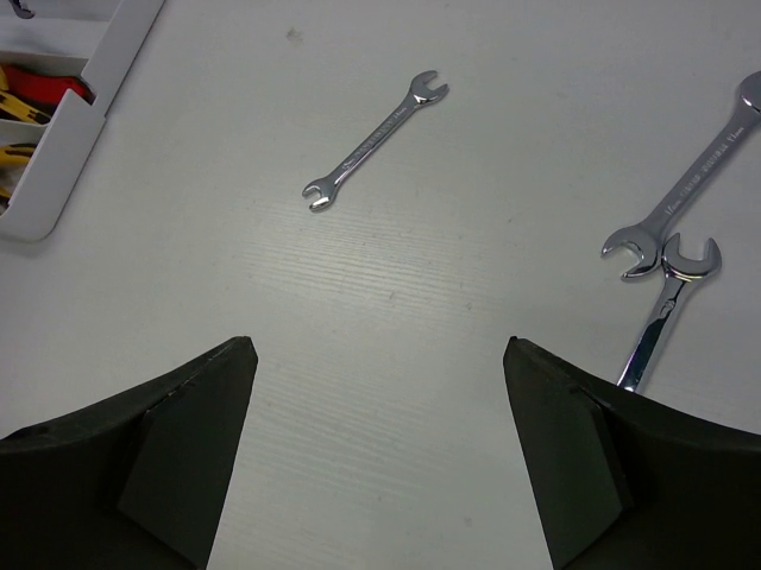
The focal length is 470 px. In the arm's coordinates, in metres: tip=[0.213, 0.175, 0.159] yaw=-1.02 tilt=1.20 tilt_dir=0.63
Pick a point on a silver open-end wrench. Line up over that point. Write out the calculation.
Silver open-end wrench: pixel (685, 273)
Going straight down, the gripper lands at: (434, 396)
Error right in the picture ≈ 0.157 m
Error up in the picture ≈ 0.069 m
Picture right, in the arm's axes = (cos(yaw), sin(yaw)) = (cos(-1.02), sin(-1.02)) = (0.523, -0.852)
Picture up, in the arm's axes = (-sin(yaw), cos(yaw)) = (0.852, 0.523)
Move = error right × picture right + error up × picture up = 0.157 × (0.523, -0.852) + 0.069 × (0.852, 0.523) = (0.141, -0.098) m
New position = tip + move = (0.213, 0.175) + (0.141, -0.098) = (0.354, 0.077) m
Length of the move = √(0.141² + (-0.098)²) = 0.172 m
Lined up already (within 0.02 m)? 0.172 ≥ 0.02, so no
